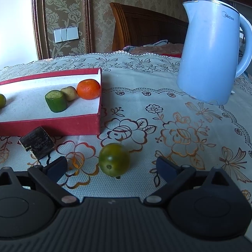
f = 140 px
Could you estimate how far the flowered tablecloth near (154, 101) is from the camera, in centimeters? 26.2cm
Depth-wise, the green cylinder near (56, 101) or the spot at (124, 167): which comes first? The spot at (124, 167)
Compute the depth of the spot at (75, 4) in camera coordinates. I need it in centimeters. 65.8cm
